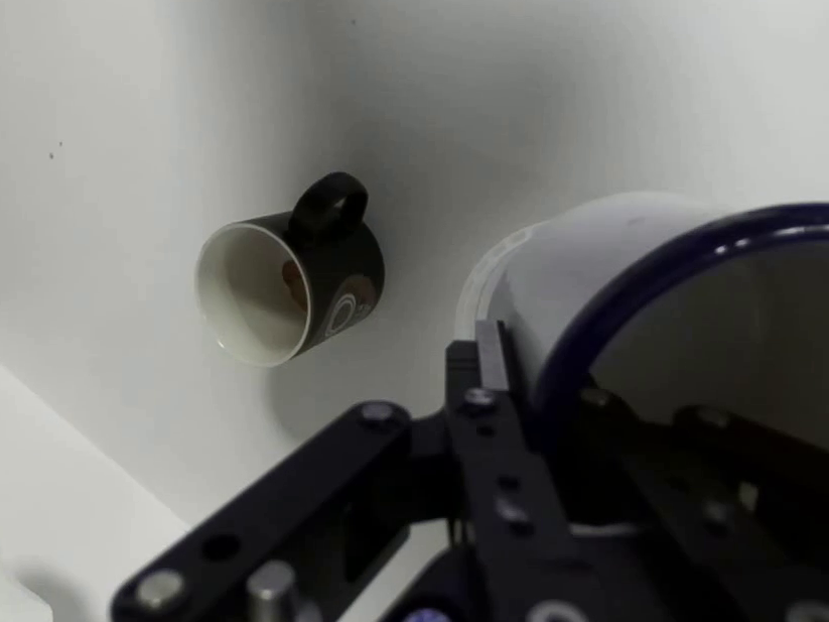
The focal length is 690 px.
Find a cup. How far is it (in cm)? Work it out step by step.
Location: (287, 318)
Opposite edges: (206, 318), (373, 235)
Apparent size = √((373 − 206)² + (318 − 235)²) = 186 px
Actual size ≈ 12.0 cm
Depth = focal length × actual size / apparent size = 690 × 12.0 / 186 = 44.5 cm
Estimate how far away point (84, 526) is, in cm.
59.9
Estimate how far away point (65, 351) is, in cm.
66.6
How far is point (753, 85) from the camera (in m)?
0.34
